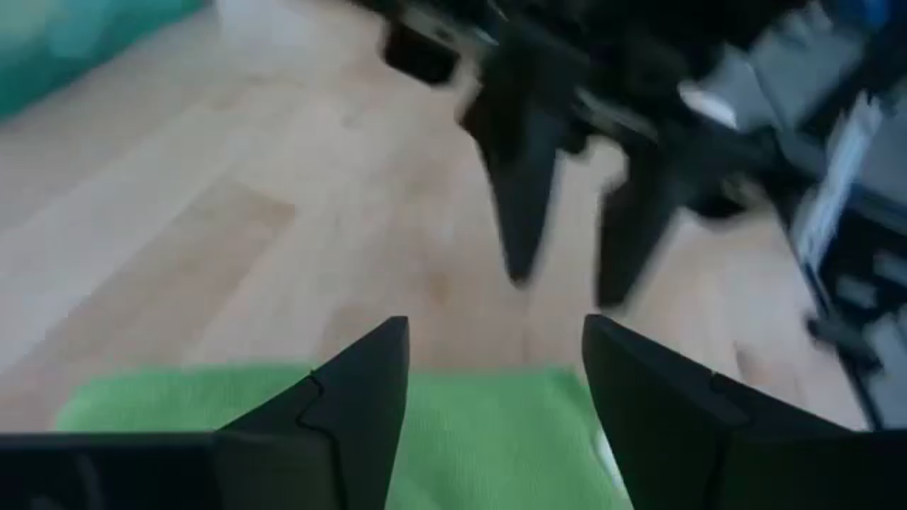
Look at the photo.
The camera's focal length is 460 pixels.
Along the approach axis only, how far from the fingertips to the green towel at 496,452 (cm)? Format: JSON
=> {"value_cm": 6.3}
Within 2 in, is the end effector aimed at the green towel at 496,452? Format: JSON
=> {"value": false}
